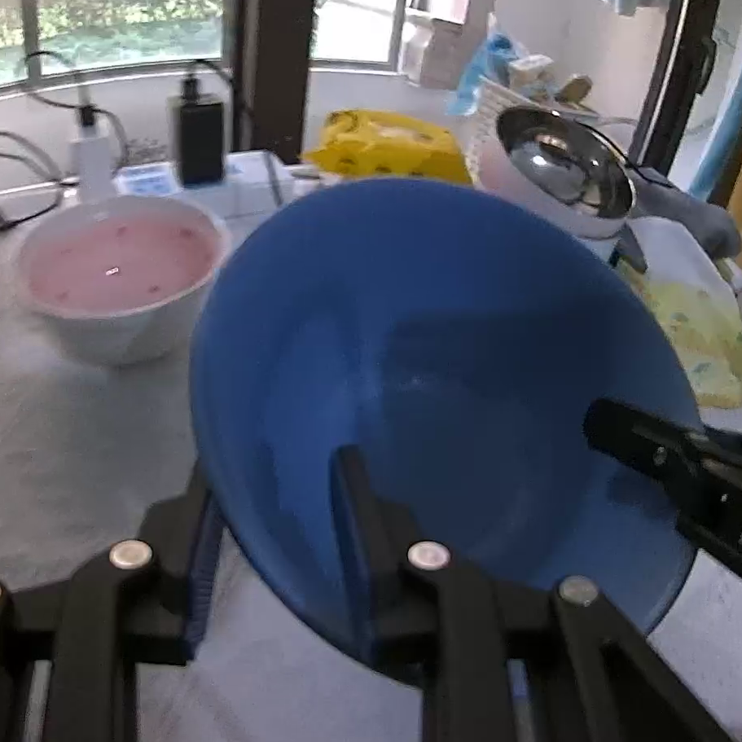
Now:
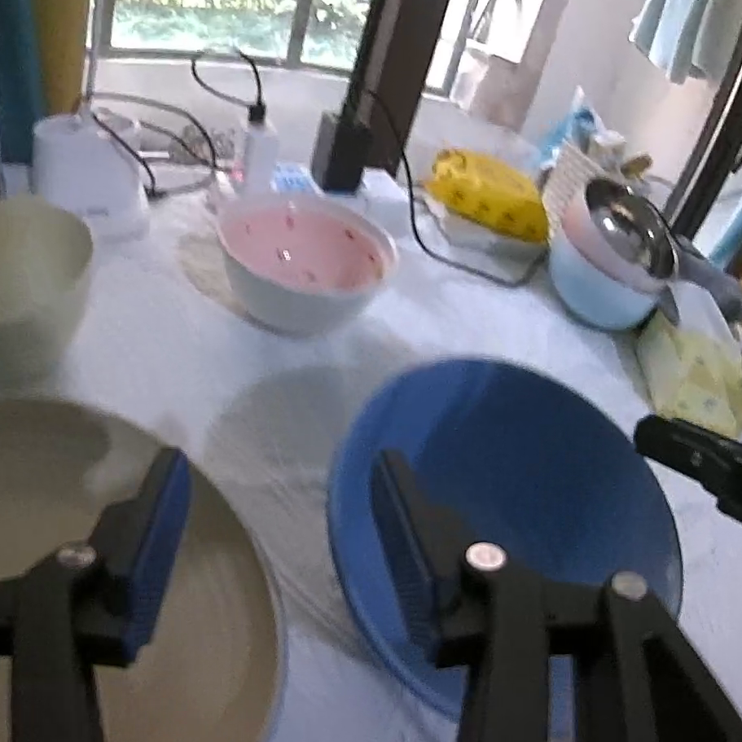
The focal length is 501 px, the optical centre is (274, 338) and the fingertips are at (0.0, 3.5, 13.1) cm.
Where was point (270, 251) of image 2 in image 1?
[94, 270]
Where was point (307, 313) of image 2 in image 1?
[136, 335]
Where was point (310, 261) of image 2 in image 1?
[148, 271]
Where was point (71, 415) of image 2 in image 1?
out of view
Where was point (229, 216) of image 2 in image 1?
[35, 240]
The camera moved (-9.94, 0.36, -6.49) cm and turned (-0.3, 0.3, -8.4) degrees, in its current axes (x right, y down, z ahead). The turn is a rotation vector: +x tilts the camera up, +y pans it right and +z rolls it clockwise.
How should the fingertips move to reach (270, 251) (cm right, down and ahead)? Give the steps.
Match in image 1: (94, 270)
Lens distortion: small
Corrected for the turn = (94, 270) rotated by (0.3, -0.3, 8.4) degrees = (103, 241)
Disparity in x = 103 - 270 = -167 px
Pixels from centre = 103 - 274 = -171 px
Depth = (focal length × move right - pixels from centre × move ahead) / disparity = (501 × (-9.94) - (-171) × (-6.49)) / (-167) = (-4979.94 - 1109.79) / (-167) = -6089.73 / (-167) = 36.5 cm
Right of the camera = (x - centre x) × depth / focal length = (270 - 274) × 36.5 / 501 = -0.3 cm
Down from the camera = (y - centre y) × depth / focal length = (251 - 338) × 36.5 / 501 = -6.3 cm
From the fingertips = (right, down, depth) - fingertips = (-0.3, -6.3, 36.5) - (0.0, 3.5, 13.1) = (-0.3, -9.8, 23.4) cm
Between the fingers? no
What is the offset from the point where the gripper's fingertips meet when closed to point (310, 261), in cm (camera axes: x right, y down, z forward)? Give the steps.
Match in image 1: (148, 271)
Lens distortion: small
Corrected for the turn = (148, 271) rotated by (0.3, -0.3, 8.4) degrees = (156, 250)
Disparity in x = 156 - 310 = -154 px
Pixels from centre = 156 - 274 = -118 px
Depth = (focal length × move right - pixels from centre × move ahead) / disparity = (501 × (-9.94) - (-118) × (-6.49)) / (-154) = (-4979.94 - 765.82) / (-154) = -5745.76 / (-154) = 37.3 cm
Right of the camera = (x - centre x) × depth / focal length = (310 - 274) × 37.3 / 501 = 2.7 cm
Down from the camera = (y - centre y) × depth / focal length = (261 - 338) × 37.3 / 501 = -5.7 cm
From the fingertips = (right, down, depth) - fingertips = (2.7, -5.7, 37.3) - (0.0, 3.5, 13.1) = (2.7, -9.2, 24.2) cm
Between the fingers? no
